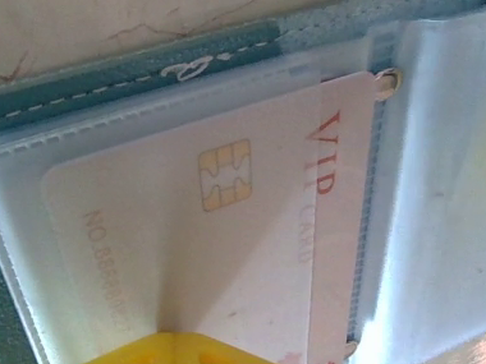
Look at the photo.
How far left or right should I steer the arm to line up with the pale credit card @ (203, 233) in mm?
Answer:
Right: 5 mm
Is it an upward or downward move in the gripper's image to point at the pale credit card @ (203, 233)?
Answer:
Up
